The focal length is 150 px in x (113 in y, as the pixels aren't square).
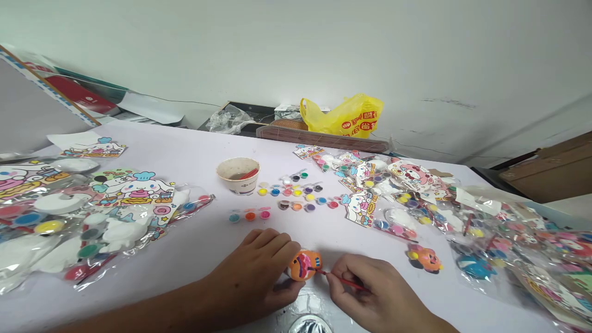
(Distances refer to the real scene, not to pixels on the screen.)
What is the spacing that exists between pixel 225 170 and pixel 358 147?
1.364 feet

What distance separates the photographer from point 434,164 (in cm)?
46.2

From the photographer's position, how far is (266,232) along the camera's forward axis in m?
0.21

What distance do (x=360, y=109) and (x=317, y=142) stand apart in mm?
257

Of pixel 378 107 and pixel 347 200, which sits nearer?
pixel 347 200

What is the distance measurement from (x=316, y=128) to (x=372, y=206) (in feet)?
1.32

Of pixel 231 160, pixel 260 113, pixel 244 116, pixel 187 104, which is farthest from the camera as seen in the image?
pixel 187 104

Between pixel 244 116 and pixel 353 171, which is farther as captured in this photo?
pixel 244 116

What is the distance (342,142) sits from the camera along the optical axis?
45.8 cm

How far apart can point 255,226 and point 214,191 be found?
4.95 inches

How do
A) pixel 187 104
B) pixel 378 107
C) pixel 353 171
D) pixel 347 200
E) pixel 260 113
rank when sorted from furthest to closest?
pixel 187 104
pixel 260 113
pixel 378 107
pixel 353 171
pixel 347 200

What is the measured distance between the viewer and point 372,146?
46.6 centimetres

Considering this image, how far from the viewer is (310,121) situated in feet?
1.88

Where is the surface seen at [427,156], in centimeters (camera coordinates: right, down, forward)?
(113.6, -8.9, 121.9)

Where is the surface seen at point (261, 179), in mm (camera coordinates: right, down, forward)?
(-69, 46, 339)

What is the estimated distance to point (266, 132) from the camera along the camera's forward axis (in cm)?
43.7

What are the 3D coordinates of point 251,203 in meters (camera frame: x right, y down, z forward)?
(-0.081, 0.101, 0.291)

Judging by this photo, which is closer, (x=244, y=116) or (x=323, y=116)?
(x=323, y=116)

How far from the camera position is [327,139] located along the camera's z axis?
0.45 meters

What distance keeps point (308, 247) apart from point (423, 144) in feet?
4.51

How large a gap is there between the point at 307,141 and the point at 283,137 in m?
0.09

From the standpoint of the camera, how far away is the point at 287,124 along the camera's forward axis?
25.57 inches

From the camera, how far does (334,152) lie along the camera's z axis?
0.46 m
